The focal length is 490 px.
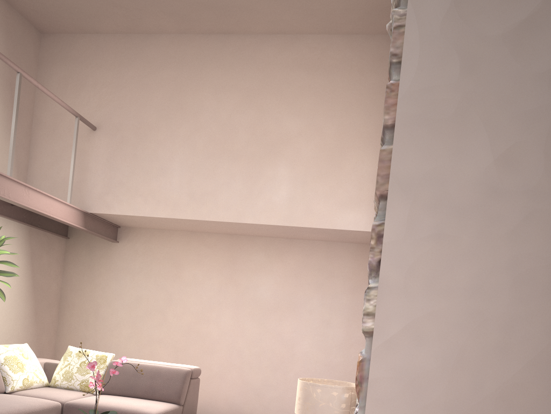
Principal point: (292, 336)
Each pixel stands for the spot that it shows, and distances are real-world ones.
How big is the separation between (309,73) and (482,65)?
5.26 m

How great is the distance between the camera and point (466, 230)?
50 centimetres

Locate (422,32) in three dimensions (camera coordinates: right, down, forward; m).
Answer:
(0.14, -0.32, 0.51)

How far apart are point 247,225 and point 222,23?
81.9 inches

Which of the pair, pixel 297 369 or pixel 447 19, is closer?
pixel 447 19

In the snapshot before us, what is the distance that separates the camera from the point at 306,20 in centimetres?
492

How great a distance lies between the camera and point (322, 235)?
5454 millimetres

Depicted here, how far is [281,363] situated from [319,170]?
2.22m

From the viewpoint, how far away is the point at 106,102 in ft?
18.1

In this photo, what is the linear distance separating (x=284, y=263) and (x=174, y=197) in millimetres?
1457

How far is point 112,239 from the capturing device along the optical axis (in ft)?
20.0

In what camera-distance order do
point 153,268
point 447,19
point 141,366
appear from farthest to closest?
point 153,268
point 141,366
point 447,19

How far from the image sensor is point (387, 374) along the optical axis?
0.52 meters

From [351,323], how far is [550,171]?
5.24m

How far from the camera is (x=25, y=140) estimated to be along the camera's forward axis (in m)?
5.57

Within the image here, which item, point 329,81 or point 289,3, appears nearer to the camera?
point 289,3

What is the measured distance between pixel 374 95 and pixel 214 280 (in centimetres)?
272

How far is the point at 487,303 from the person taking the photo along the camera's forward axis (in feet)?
1.64

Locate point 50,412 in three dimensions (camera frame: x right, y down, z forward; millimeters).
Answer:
(-1859, 578, 3760)

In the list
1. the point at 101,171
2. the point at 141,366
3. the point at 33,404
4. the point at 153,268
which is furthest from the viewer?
the point at 153,268

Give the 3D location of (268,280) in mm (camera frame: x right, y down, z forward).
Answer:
(-280, -693, 5883)

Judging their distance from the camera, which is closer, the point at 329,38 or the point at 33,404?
the point at 33,404

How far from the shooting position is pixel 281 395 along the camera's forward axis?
19.2ft
